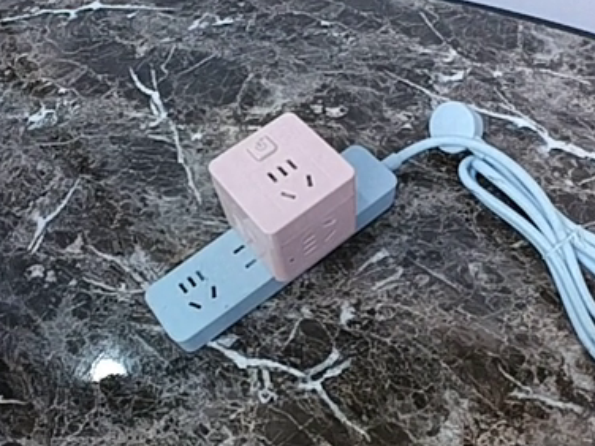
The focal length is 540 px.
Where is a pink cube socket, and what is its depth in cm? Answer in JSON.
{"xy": [284, 184], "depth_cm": 28.1}
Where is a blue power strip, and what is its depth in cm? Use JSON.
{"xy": [223, 280], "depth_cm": 32.1}
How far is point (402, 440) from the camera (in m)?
0.283
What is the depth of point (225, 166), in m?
0.292
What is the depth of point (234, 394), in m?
0.311
